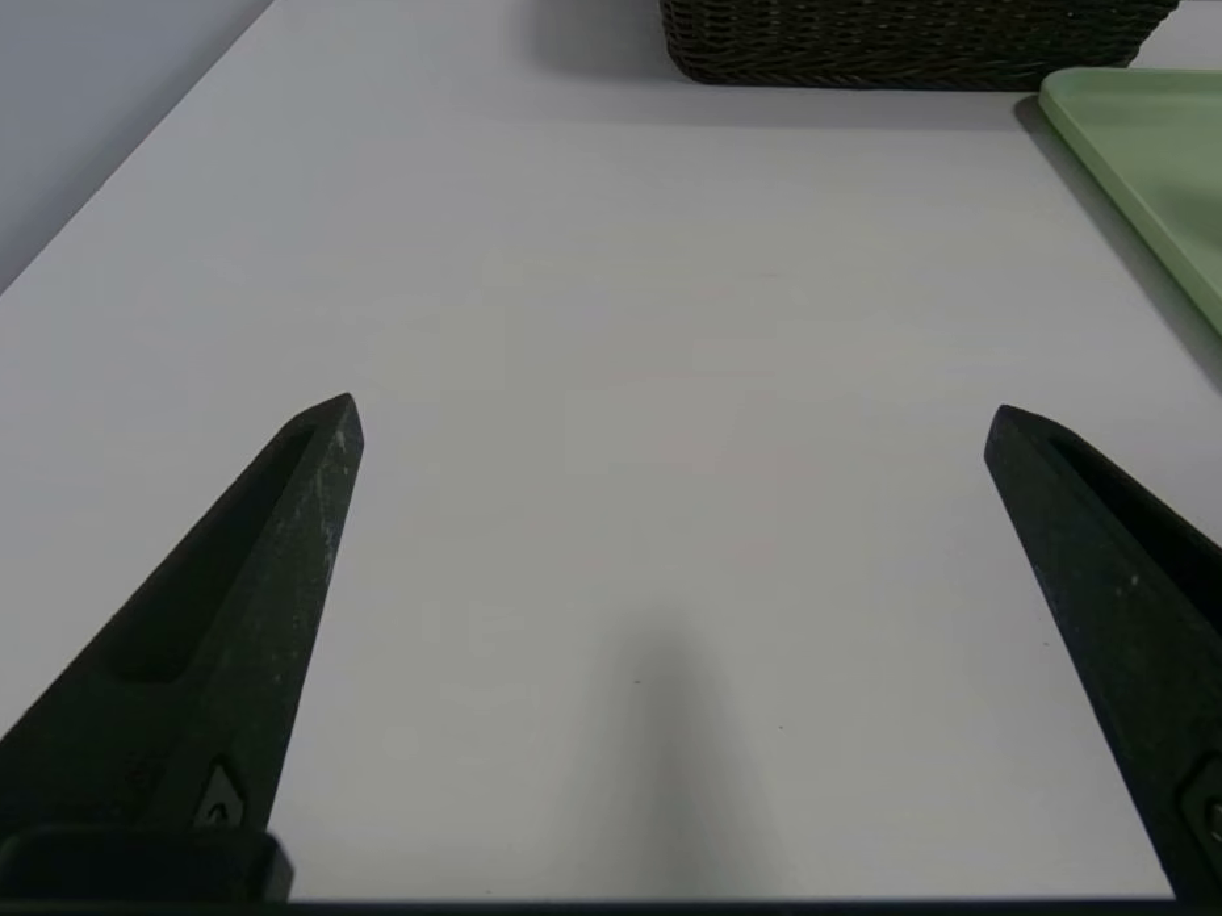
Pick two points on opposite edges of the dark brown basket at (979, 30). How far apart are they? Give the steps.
Actual size ≈ 23.8 cm
Edge pixels: (665, 30), (1151, 30)
Apparent size = 1151 − 665 = 486 px
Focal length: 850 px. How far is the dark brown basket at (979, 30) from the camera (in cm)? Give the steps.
Distance = focal length × actual size / apparent size = 850 × 23.8 / 486 = 41.6 cm
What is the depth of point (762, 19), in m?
0.406
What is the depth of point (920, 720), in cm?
18.9
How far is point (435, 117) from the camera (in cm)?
41.1
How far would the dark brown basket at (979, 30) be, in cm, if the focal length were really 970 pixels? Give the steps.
Distance = focal length × actual size / apparent size = 970 × 23.8 / 486 = 47.5 cm
